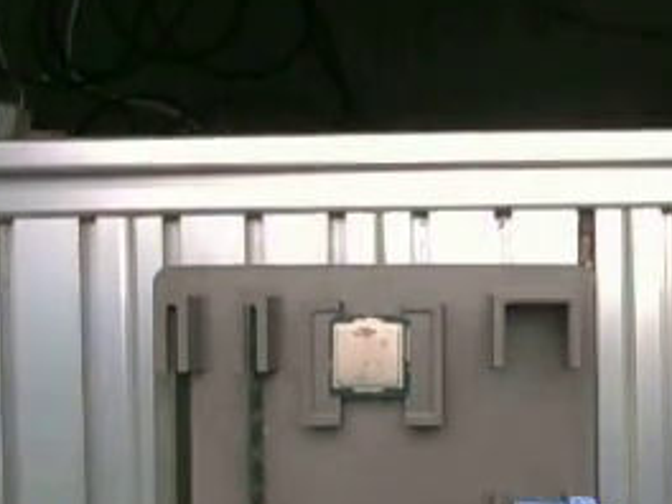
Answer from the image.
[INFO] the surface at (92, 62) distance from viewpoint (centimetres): 141
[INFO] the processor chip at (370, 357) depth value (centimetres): 46
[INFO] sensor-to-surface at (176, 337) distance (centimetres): 47
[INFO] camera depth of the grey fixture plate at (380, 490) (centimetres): 47
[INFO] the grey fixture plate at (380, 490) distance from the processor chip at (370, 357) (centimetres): 6
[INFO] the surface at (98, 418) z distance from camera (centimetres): 50
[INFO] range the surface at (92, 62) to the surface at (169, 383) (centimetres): 101
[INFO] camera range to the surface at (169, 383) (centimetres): 48
